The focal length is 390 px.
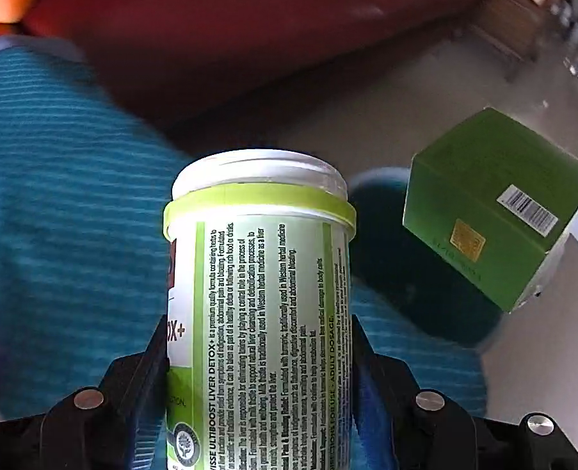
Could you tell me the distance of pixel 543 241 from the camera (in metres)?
0.174

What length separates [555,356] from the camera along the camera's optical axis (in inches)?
32.26

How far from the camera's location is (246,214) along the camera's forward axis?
9.4cm

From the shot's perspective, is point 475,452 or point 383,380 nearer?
point 475,452

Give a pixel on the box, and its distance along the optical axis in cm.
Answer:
(491, 203), 19.3 cm

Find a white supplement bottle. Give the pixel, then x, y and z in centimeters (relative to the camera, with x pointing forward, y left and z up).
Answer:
[258,325], at (8.9, 0.7, -2.1)

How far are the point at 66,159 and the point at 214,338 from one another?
0.908ft

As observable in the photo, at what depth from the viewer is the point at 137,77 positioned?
50.1 cm

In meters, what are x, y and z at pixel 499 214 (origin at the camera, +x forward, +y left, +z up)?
(0.189, -0.113, 0.011)

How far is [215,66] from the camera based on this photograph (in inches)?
22.71

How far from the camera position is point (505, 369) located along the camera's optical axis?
786mm

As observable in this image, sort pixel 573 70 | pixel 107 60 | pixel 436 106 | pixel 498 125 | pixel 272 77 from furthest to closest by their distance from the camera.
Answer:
pixel 573 70
pixel 436 106
pixel 272 77
pixel 107 60
pixel 498 125

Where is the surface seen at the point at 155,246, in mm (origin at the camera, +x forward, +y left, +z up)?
(267, 94, -8)

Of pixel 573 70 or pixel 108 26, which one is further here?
pixel 573 70

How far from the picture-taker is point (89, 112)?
322 mm

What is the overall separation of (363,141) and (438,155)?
2.949 feet

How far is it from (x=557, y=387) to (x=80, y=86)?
113.4cm

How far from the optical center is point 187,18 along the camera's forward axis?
0.568 m

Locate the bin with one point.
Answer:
(395, 255)

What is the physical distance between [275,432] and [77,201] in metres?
0.257
